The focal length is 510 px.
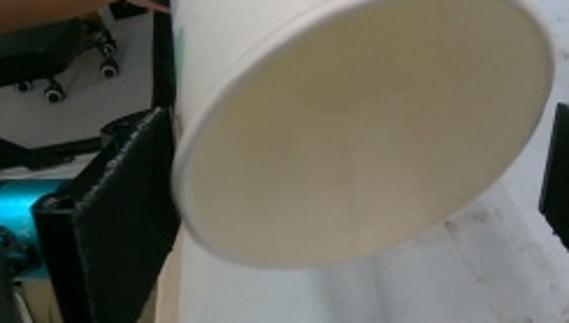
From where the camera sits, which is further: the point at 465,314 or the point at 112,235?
the point at 465,314

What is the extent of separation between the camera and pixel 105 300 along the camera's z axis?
3.04 inches

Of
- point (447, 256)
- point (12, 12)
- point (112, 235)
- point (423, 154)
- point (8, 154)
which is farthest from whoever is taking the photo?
point (8, 154)

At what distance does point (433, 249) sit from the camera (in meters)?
0.244

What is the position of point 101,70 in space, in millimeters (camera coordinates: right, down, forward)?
(-721, -358, 2055)

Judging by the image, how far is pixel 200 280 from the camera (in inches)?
10.26

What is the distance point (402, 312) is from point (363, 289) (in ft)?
0.072

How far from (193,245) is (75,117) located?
165.8 centimetres

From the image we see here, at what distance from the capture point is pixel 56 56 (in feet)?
1.358

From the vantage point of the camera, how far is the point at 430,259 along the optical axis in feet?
0.787

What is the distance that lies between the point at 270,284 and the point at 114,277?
17.6 centimetres

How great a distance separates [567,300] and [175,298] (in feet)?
0.598

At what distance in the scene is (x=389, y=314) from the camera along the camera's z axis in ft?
0.726

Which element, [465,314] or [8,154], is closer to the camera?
[465,314]

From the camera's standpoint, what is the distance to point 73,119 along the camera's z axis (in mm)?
1780

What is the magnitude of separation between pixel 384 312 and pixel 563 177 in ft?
0.458

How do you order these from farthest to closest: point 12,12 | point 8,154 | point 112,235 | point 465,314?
point 8,154
point 12,12
point 465,314
point 112,235

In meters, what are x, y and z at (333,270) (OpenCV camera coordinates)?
(0.024, 0.054, 0.246)

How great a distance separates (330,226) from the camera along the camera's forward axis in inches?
4.53

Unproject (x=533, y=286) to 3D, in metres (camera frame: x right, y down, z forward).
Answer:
(0.111, 0.056, 0.216)

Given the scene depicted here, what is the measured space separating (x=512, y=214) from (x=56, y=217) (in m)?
0.234

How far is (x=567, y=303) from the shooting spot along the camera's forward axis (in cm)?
20.6
